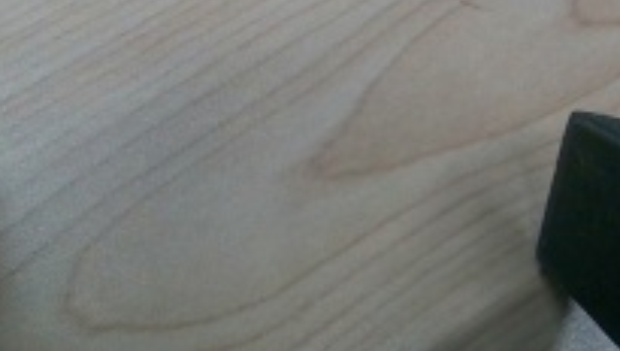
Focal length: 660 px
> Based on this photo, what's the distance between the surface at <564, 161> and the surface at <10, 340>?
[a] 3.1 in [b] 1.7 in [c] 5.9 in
a
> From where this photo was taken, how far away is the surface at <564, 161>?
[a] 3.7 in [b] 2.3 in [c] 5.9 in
a
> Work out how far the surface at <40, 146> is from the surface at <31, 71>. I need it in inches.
0.6 in
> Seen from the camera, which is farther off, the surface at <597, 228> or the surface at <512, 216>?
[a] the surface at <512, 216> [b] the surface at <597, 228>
a
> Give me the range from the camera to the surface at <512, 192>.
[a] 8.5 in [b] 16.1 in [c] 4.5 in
c
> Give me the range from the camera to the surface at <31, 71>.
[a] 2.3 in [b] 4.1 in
b
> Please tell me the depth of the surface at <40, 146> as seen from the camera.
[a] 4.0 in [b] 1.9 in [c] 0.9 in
a
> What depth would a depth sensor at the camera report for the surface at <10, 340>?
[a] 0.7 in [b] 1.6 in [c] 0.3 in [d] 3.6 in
d
